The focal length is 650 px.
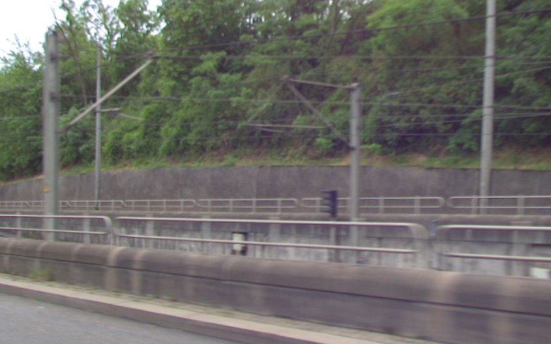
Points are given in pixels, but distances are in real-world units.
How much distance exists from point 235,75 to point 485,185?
24.7m

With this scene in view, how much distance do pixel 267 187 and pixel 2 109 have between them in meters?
42.7

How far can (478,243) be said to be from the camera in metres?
15.0

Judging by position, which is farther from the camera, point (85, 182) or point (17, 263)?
point (85, 182)

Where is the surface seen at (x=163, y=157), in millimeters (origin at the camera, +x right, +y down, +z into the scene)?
(-7431, -936, 44130)

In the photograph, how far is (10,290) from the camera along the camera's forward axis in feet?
33.7

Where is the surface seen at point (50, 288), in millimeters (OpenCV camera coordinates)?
(-3285, 1678, 9790)

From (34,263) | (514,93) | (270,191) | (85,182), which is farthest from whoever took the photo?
(85,182)

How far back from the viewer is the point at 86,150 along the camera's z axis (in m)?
53.7

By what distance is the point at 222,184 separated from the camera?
116ft

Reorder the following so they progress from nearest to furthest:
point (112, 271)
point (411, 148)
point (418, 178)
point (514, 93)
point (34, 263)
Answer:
point (112, 271)
point (34, 263)
point (514, 93)
point (418, 178)
point (411, 148)

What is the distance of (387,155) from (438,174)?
435cm

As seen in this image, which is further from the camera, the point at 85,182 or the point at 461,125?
the point at 85,182

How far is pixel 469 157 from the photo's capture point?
26.1 m

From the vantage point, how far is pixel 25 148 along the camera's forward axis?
6223 cm

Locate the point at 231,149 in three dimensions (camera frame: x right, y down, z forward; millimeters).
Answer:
(-2504, -1280, 38241)

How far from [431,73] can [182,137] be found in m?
19.8

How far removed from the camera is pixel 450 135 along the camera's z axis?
26889 mm

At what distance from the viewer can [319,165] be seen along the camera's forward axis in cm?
3131

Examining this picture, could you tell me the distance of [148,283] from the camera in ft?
28.0

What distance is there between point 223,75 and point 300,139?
1257 centimetres

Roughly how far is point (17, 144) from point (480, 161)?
2142 inches
